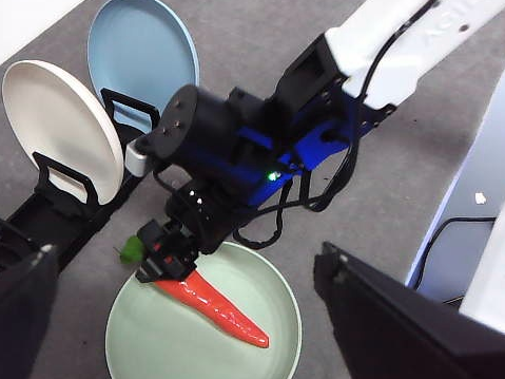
carrot visible: YES
